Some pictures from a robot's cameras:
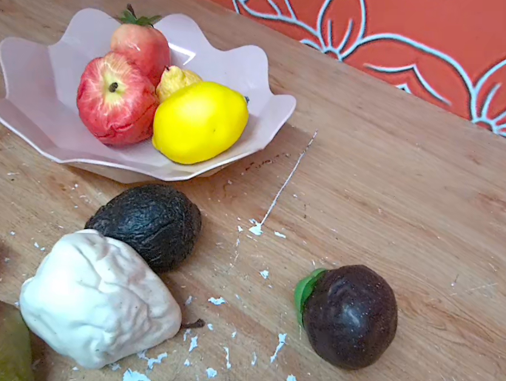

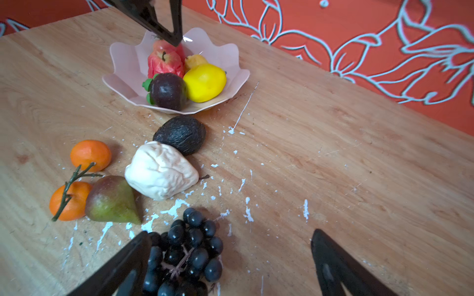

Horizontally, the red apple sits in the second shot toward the left.
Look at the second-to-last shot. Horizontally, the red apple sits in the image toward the left.
